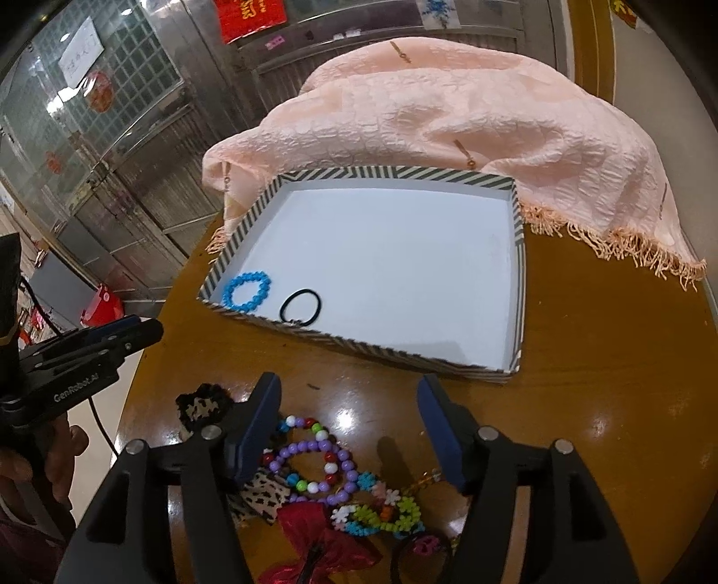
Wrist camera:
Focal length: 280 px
Where along the depth axis is point x=344, y=315, counting from the camera (cm)? Return JSON. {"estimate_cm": 26.1}
From where this photo was taken, how far away is point x=407, y=246 (cm)? Return JSON. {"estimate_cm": 28.2}
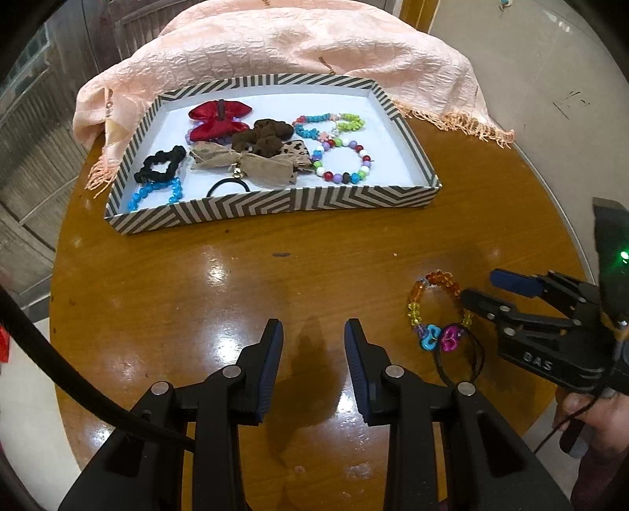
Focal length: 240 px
Where along the depth axis is point x=127, y=283, counting from the camera (cm)? Return JSON. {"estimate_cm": 17.5}
From where this photo was taken, how far away is point x=458, y=363 (cm)? Return JSON. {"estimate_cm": 17.5}
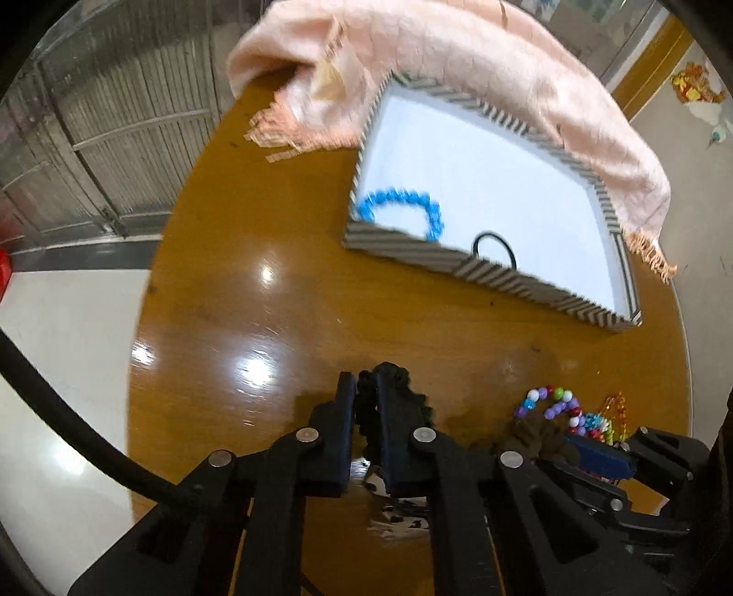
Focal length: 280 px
Where along the depth axis is point x=261, y=498, counting from the camera (cm)? Return JSON. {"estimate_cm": 5.3}
From where this photo was taken, how far away is point x=463, y=223 (cm)? Return JSON. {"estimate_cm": 21.7}
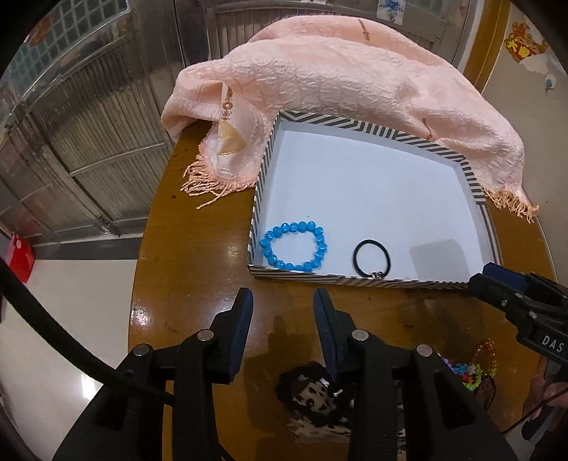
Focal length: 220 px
Where along the depth axis is point x=221, y=162, counting from the camera (cm)? Return JSON. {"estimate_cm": 24.3}
From where this photo was taken, how far away is point x=448, y=305 (cm)? Return JSON. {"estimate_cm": 19.6}
